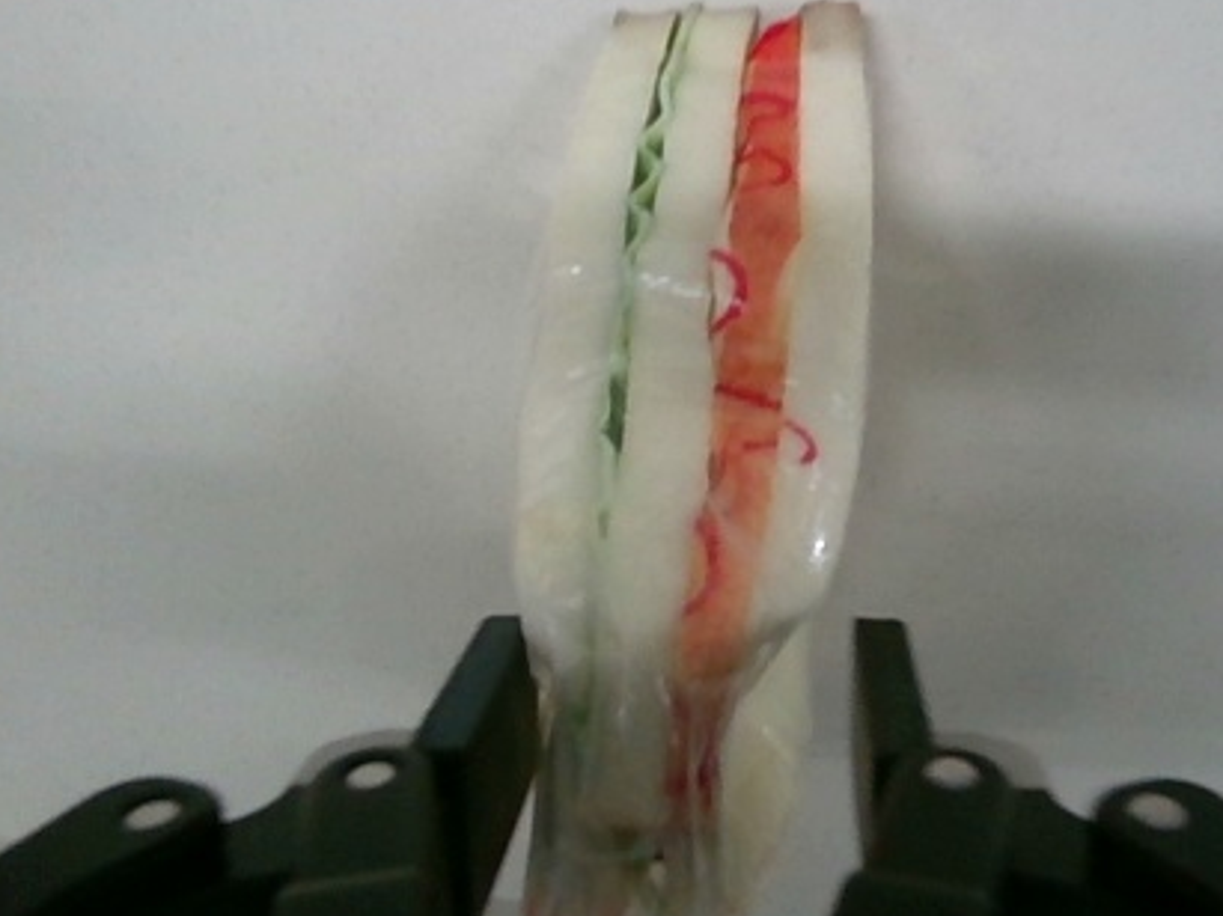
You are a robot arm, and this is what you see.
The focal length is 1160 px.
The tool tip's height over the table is 76 mm.
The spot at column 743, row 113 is 54 mm above the table.
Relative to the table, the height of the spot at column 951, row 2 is 0 mm.
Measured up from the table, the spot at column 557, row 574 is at 87 mm.
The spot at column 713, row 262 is 71 mm above the table.
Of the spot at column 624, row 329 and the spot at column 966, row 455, the spot at column 966, row 455 is lower.
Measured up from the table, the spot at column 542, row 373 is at 75 mm.
